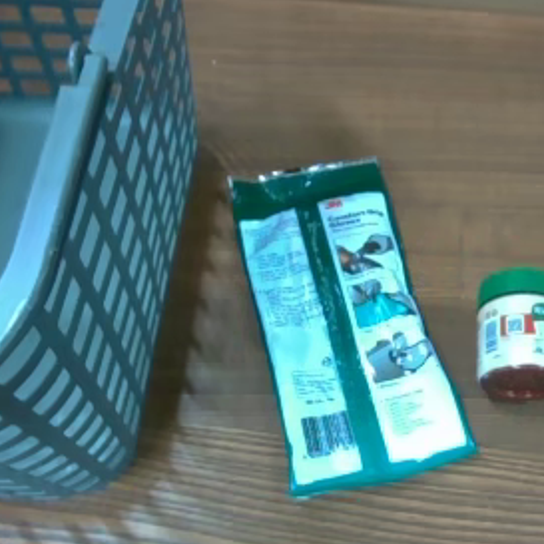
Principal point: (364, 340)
[request] quick one: x, y, z of the barcode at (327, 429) from the camera in cm? axes x right, y down, z forward.
[reply] -2.5, 6.5, 47.5
[request] Please provide the camera-relative position of the teal packet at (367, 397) as an (x, y, z) triple in cm, using the convention x right, y down, z forward.
[reply] 0.4, 4.3, 48.7
